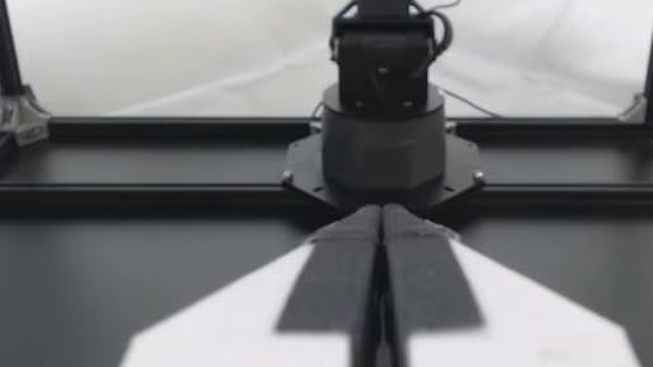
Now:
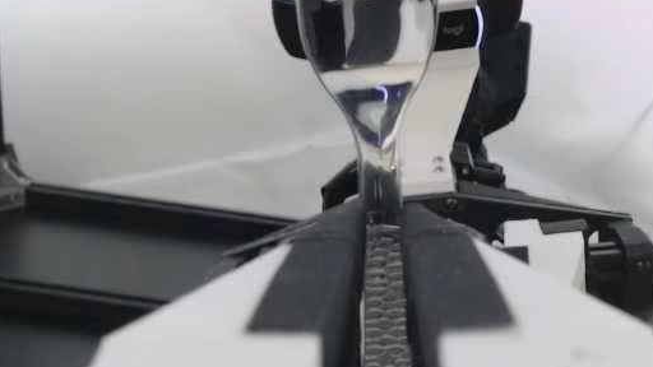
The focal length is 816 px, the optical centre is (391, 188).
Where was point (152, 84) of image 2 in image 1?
[141, 22]
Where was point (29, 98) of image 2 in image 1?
[37, 46]
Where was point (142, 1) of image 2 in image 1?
out of view
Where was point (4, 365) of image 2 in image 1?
[61, 244]
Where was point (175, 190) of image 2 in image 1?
[175, 115]
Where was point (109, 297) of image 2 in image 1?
[136, 187]
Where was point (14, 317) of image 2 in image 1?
[61, 212]
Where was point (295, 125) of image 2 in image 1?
[272, 46]
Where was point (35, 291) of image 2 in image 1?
[74, 190]
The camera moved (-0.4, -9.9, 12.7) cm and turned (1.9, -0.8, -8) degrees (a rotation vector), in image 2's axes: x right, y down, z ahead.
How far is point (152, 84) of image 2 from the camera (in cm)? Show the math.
Same point in image 1: (141, 22)
Lens distortion: small
Without the rotation = (141, 22) rotated by (-1.9, 0.8, 8) degrees = (178, 19)
Shift in y = 19 - 84 = -65 px
Pixels from centre = 19 - 188 = -169 px
Depth = (focal length * move down - pixels from centre * move ahead) / shift = (816 * (-9.9) - (-169) * 12.7) / (-65) = (-8078.4 - (-2146.3)) / (-65) = -5932.1 / (-65) = 91.3 cm
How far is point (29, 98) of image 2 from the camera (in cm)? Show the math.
Same point in image 1: (37, 46)
Lens distortion: small
Without the rotation = (37, 46) rotated by (-1.9, 0.8, 8) degrees = (74, 28)
Shift in y = 28 - 98 = -70 px
Pixels from centre = 28 - 188 = -160 px
Depth = (focal length * move down - pixels from centre * move ahead) / shift = (816 * (-9.9) - (-160) * 12.7) / (-70) = (-8078.4 - (-2032)) / (-70) = -6046.4 / (-70) = 86.4 cm
